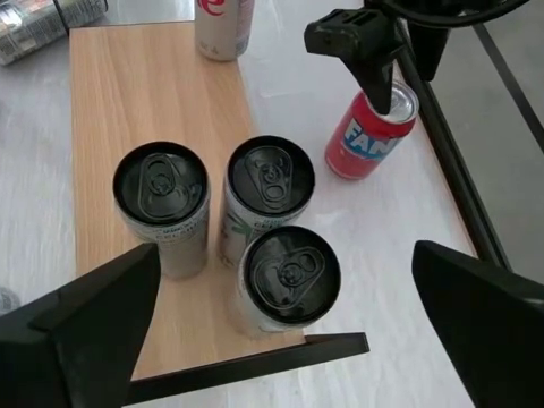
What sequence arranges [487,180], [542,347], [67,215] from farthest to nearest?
[487,180], [67,215], [542,347]

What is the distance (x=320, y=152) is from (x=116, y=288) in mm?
419

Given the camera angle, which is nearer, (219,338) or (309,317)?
(309,317)

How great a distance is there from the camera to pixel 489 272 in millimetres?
90

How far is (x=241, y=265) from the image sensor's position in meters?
0.202

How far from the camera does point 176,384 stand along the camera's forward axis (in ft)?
1.130

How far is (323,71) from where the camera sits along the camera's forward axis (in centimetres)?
52.7

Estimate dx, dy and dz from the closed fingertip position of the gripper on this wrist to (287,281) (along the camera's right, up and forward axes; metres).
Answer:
(0.004, -0.024, 0.092)

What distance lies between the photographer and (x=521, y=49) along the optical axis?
1978 millimetres

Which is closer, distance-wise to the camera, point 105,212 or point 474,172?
point 105,212

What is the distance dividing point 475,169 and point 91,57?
1625mm

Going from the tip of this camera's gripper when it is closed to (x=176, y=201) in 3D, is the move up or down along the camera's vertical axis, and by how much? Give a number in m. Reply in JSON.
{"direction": "up", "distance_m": 0.020}

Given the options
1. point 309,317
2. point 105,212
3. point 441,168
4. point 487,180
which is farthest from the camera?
point 487,180

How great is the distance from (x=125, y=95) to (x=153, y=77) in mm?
40

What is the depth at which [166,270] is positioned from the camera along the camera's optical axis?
0.297 meters

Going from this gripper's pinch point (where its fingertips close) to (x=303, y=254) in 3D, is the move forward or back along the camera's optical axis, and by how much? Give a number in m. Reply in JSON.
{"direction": "forward", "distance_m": 0.098}

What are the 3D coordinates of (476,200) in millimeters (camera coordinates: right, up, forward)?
(256, 5, 471)

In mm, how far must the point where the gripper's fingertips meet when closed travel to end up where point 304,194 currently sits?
115

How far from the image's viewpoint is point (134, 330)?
8.5cm

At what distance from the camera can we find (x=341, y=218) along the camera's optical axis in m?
0.445

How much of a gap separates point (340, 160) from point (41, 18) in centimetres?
39.5

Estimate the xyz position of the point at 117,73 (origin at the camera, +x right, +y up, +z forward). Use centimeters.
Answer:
(-17.9, 15.2, 41.4)

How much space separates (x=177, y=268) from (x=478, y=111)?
1863mm

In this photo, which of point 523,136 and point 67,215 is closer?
point 67,215

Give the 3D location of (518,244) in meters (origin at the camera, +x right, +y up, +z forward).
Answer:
(0.987, -0.162, 1.514)

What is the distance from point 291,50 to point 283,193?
0.380 metres

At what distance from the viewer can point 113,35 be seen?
43.2 centimetres
